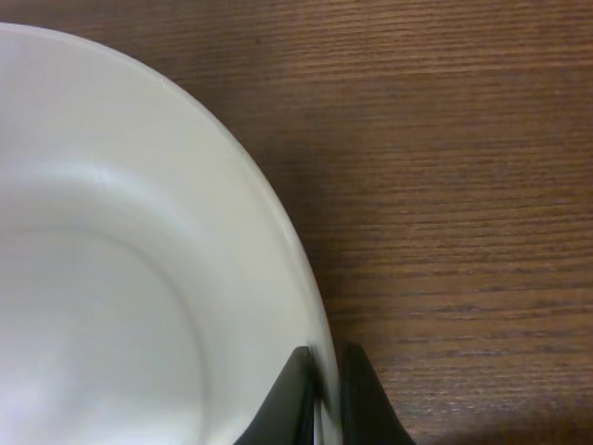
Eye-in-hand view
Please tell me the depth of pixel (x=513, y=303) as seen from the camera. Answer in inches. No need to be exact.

The depth is 5in.

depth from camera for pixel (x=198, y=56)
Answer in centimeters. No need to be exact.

Approximately 16cm.

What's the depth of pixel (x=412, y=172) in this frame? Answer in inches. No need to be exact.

It's 6in away.

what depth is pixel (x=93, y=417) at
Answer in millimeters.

Its depth is about 130mm.

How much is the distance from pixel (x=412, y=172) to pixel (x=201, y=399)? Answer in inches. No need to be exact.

Somewhere around 4in.

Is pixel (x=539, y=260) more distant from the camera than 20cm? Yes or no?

no

